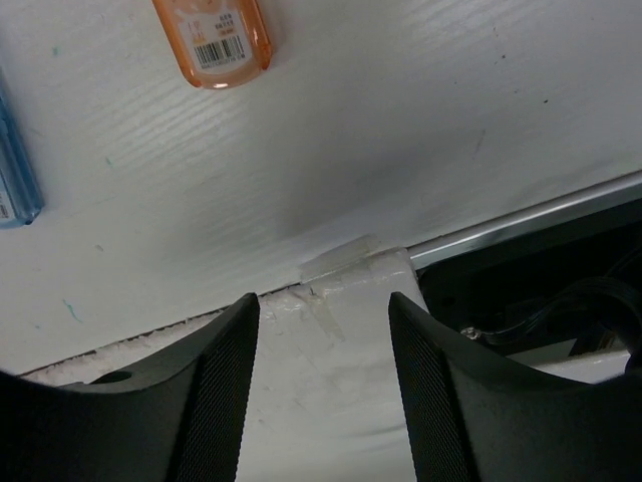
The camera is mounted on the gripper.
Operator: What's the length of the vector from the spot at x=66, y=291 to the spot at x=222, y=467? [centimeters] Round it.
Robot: Close to 14 centimetres.
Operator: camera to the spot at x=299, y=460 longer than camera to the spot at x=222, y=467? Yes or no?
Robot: yes
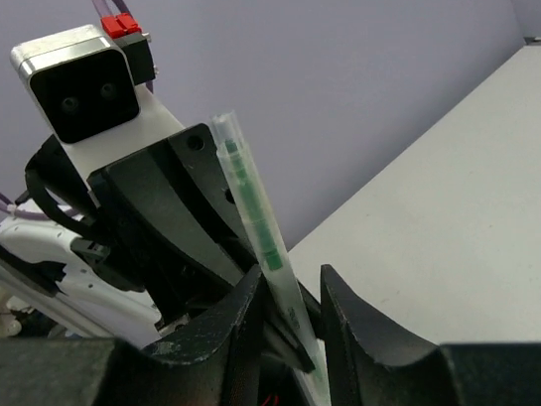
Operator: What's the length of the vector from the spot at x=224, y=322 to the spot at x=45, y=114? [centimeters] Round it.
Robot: Close to 14 centimetres.
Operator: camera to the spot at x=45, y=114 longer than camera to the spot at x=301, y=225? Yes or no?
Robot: no
